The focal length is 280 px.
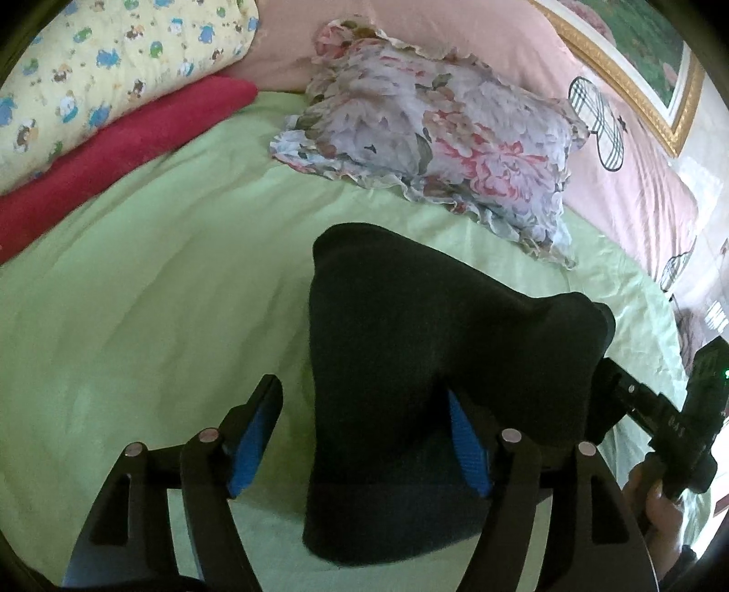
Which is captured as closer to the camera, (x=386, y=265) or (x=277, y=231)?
(x=386, y=265)

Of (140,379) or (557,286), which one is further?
(557,286)

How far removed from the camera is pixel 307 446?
130mm

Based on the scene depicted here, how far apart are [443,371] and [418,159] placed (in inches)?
10.97

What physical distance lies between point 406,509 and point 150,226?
0.25 m

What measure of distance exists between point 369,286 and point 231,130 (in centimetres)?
34.8

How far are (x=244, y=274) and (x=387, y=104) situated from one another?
0.899 ft

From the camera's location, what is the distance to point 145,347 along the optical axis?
12.7cm

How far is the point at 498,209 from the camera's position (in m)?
0.33

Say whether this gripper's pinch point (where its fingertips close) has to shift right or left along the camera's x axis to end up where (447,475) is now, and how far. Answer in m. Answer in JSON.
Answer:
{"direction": "right", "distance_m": 0.036}

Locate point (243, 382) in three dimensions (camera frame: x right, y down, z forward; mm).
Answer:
(-62, 41, 140)

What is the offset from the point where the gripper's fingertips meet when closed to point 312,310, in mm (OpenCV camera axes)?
(-22, -33, 1)

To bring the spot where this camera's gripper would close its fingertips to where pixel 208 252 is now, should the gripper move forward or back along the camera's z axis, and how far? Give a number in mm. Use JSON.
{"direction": "forward", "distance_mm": 52}

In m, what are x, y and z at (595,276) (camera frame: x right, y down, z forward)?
(0.416, -0.053, 0.362)

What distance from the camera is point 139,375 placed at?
0.385 feet

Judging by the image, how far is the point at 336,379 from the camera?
0.366 feet

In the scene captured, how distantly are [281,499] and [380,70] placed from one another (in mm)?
449

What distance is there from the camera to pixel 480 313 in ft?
0.44

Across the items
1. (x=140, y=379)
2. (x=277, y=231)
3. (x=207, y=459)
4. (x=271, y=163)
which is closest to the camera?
(x=207, y=459)

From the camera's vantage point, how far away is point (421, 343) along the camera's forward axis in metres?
0.12

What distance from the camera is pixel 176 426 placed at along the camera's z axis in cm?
11.2

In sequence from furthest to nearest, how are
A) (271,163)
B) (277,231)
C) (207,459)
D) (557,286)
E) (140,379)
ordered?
1. (557,286)
2. (271,163)
3. (277,231)
4. (140,379)
5. (207,459)

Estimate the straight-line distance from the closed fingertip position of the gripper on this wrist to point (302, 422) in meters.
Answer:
0.04

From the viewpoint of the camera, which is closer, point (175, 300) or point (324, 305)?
point (324, 305)

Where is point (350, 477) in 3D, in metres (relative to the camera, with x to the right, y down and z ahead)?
(-0.003, 0.065, 0.093)

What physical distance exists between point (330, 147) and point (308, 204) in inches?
4.73

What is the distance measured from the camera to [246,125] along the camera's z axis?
0.32m
